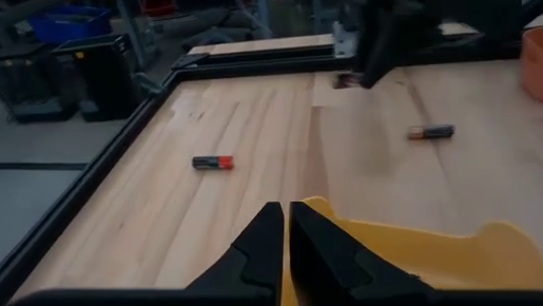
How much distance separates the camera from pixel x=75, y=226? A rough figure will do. 36 cm from the camera.
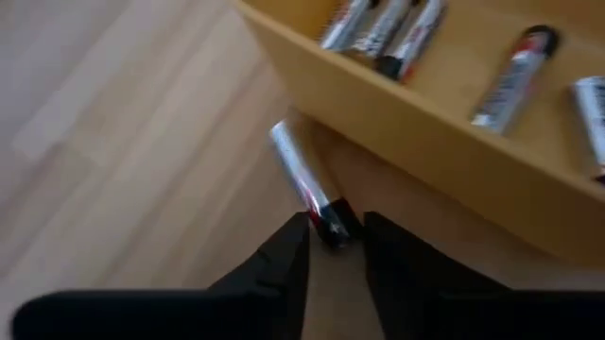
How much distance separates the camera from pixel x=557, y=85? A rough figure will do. 11 cm from the camera.
